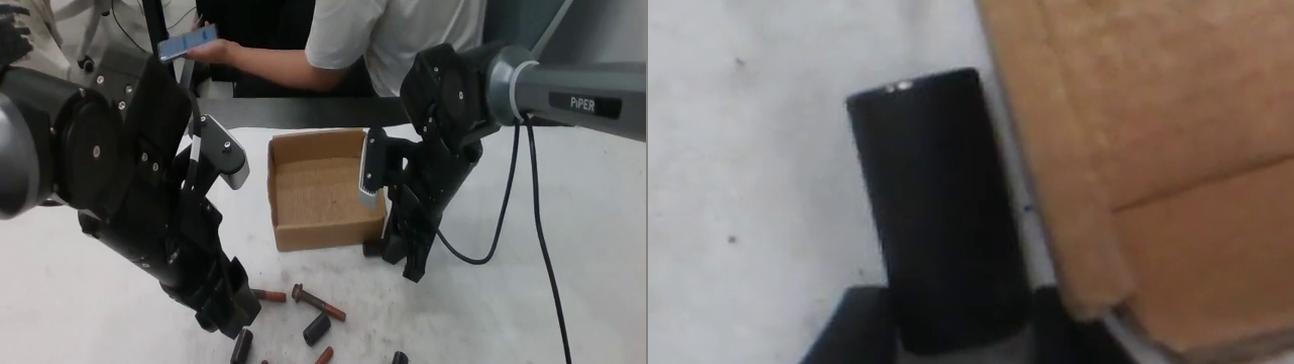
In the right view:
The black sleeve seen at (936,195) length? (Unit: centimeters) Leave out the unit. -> 3.5
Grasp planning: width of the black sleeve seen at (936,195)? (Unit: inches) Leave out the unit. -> 0.7
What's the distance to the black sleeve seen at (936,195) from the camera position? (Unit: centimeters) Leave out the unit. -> 11.2
